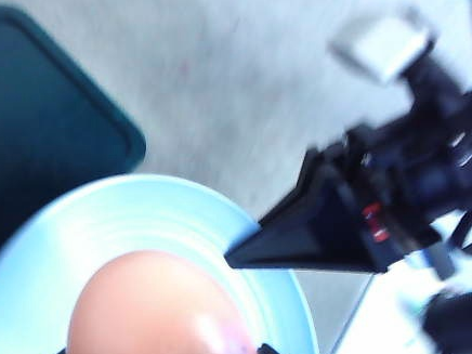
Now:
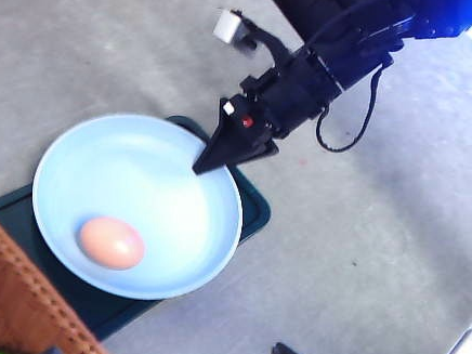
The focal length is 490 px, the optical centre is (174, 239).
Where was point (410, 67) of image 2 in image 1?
out of view
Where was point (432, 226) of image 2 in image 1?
[342, 130]
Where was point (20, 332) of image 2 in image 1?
out of view
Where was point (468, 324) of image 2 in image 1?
hidden
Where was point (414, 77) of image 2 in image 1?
out of view
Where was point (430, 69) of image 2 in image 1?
out of view
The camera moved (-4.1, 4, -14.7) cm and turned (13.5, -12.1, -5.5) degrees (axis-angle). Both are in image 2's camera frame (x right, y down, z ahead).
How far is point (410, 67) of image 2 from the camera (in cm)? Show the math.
Match in image 1: out of view, so can't triangulate
Estimated depth ≈ 74.0 cm
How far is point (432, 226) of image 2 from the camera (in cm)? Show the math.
Match in image 1: (342, 130)
Lens distortion: small
Without the rotation = (342, 130) rotated by (-13.5, 12.1, 5.5) degrees = (469, 265)
Shift in y = 265 - 226 = 39 px
Pixels from centre = 265 - 239 = 26 px
Depth = (focal length * move down - pixels from centre * move ahead) / shift = (490 * 4 - 26 * (-14.7)) / 39 = (1960 - (-382.2)) / 39 = 2342.2 / 39 = 60.1 cm
